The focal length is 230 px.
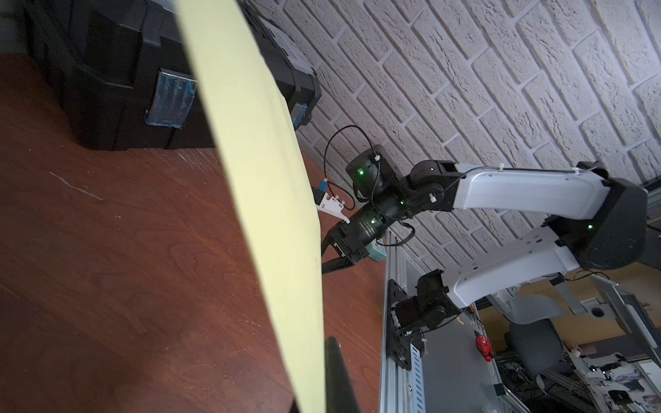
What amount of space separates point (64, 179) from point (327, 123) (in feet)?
1.804

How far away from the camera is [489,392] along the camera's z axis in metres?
0.663

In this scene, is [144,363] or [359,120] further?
[359,120]

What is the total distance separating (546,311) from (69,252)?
74.87 inches

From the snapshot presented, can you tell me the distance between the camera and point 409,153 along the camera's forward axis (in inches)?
25.62

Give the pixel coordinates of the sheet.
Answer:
[257,171]

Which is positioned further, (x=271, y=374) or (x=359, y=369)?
(x=359, y=369)

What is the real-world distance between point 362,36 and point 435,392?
30.70 inches

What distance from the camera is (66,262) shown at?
229 mm

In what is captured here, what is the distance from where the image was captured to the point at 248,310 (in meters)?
0.325

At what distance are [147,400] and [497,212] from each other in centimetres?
82.1

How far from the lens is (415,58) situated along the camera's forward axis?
1.791 feet

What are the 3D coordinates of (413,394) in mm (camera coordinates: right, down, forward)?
(174, 337, 459)

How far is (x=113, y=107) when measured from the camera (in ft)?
0.836

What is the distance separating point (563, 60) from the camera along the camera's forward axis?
0.481 m

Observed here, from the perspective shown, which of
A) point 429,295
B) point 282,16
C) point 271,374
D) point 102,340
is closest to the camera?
point 102,340

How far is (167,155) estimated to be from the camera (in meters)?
0.365

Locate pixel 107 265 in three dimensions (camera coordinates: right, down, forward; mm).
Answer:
(-234, 53, 249)
